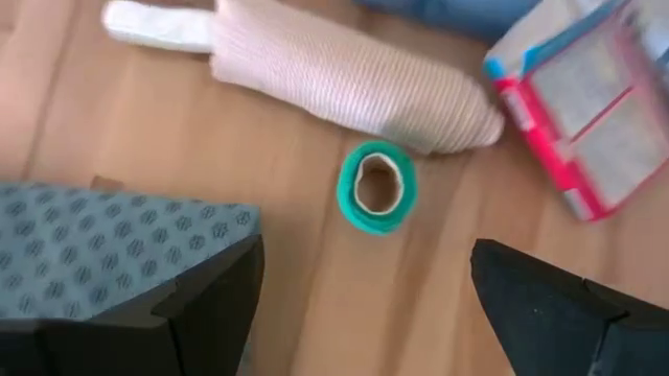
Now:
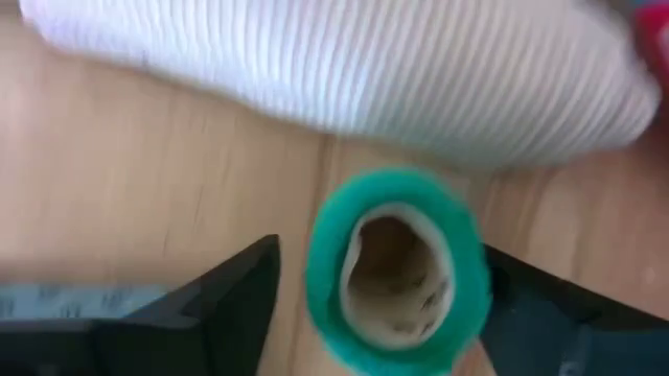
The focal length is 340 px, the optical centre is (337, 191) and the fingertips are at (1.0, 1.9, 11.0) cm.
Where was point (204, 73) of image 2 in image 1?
[290, 94]
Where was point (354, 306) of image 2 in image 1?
[359, 197]
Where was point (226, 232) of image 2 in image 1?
[286, 183]
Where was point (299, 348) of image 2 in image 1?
[325, 234]
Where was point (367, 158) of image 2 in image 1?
[367, 139]
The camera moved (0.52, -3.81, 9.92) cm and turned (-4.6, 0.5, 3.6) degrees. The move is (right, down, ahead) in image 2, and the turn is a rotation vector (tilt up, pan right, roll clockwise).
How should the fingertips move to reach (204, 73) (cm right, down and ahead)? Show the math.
Same point in image 1: (290, 94)
Lens distortion: small
Without the rotation = (290, 94) rotated by (4.6, -0.5, -3.6) degrees = (279, 67)
Disparity in x = 279 - 204 = 75 px
Pixels from centre = 279 - 337 = -58 px
Depth = (focal length × move right - pixels from centre × move ahead) / disparity = (340 × 0.52 - (-58) × 9.92) / 75 = (176.8 - (-575.36)) / 75 = 752.16 / 75 = 10.0 cm
Right of the camera = (x - centre x) × depth / focal length = (204 - 337) × 10.0 / 340 = -3.9 cm
Down from the camera = (y - centre y) × depth / focal length = (73 - 191) × 10.0 / 340 = -3.5 cm
From the fingertips = (right, down, depth) - fingertips = (-3.9, -3.5, 10.0) - (1.0, 1.9, 11.0) = (-4.9, -5.4, -1.0) cm
Between the fingers? no
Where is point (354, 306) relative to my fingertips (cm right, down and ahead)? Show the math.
Same point in image 1: (359, 197)
Lens distortion: small
Without the rotation = (359, 197) rotated by (4.6, -0.5, -3.6) degrees = (356, 168)
Disparity in y = 168 - 306 = -138 px
Pixels from centre = 168 - 191 = -23 px
Depth = (focal length × move down - pixels from centre × move ahead) / disparity = (340 × (-3.81) - (-23) × 9.92) / (-138) = (-1295.4 - (-228.16)) / (-138) = -1067.24 / (-138) = 7.7 cm
Right of the camera = (x - centre x) × depth / focal length = (354 - 337) × 7.7 / 340 = 0.4 cm
Down from the camera = (y - centre y) × depth / focal length = (306 - 191) × 7.7 / 340 = 2.6 cm
From the fingertips = (right, down, depth) - fingertips = (0.4, 2.6, 7.7) - (1.0, 1.9, 11.0) = (-0.6, 0.7, -3.3) cm
Between the fingers? maybe
